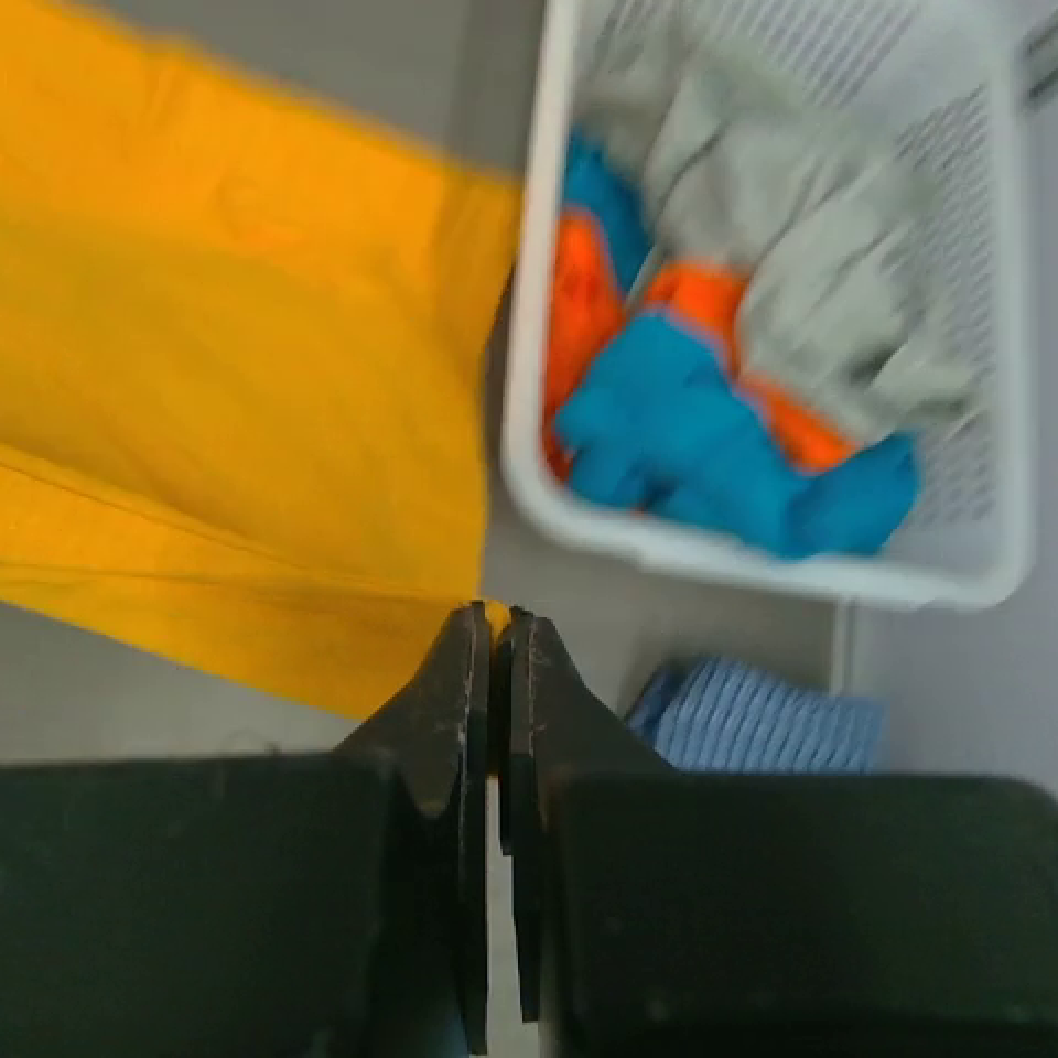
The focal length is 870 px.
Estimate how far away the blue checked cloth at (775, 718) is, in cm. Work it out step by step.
Actual size ≈ 11.5 cm
Endpoints: (634, 710), (882, 725)
Size in the image = √((882 − 634)² + (725 − 710)²) = 248 px
Distance from the camera = focal length × actual size / size in the image = 870 × 11.5 / 248 = 40.3 cm
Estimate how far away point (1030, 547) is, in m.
0.410
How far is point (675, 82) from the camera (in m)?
0.403
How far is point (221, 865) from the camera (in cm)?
3.2
